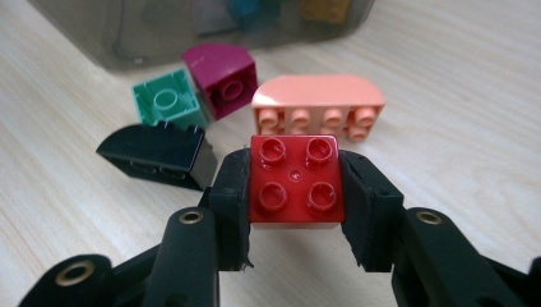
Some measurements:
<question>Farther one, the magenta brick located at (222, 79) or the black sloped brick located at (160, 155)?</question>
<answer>The magenta brick</answer>
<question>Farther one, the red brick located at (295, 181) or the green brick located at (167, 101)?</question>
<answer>The green brick</answer>
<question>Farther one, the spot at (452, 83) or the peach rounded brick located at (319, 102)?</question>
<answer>The spot at (452, 83)</answer>
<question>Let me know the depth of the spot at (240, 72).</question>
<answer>Around 14.9 cm</answer>
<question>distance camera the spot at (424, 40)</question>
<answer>Around 19.2 cm</answer>
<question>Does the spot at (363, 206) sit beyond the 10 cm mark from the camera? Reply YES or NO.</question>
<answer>NO</answer>
